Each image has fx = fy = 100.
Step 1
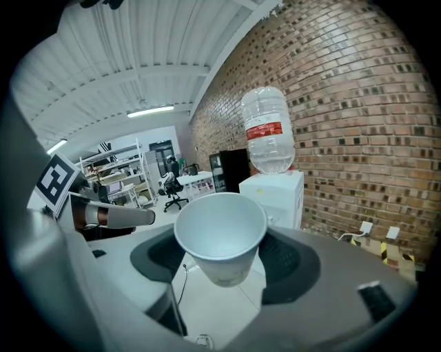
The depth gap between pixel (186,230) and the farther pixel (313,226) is 63.3 cm.
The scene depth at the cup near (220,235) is 10.0 cm.
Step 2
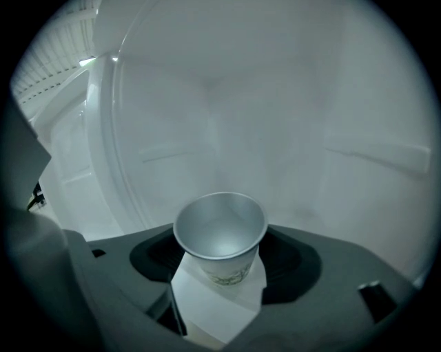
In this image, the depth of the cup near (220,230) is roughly 9.9 cm.
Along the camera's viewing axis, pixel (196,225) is 9.1 cm out.
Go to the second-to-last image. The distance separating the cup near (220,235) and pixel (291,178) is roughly 46.0 cm.
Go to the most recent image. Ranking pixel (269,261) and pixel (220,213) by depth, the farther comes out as pixel (220,213).
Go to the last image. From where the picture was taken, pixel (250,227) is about 8.9 cm away.
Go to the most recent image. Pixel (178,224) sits 7.6 cm from the camera.
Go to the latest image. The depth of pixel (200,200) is 9.5 cm.
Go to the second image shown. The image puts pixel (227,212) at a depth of 9.8 cm.
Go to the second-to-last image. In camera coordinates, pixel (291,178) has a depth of 42.5 cm.
